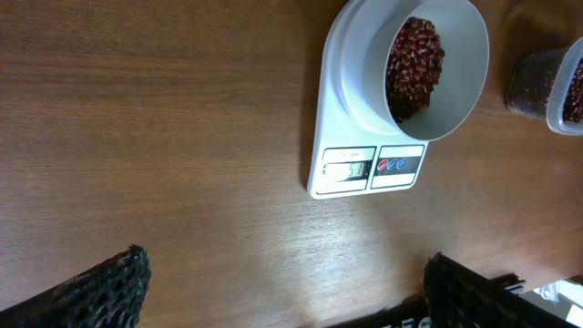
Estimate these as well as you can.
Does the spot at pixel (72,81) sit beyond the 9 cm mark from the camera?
yes
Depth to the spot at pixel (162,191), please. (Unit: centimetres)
approx. 27.2 cm
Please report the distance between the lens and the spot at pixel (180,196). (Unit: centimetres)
approx. 28.0 cm
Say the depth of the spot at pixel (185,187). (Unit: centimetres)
approx. 27.9 cm
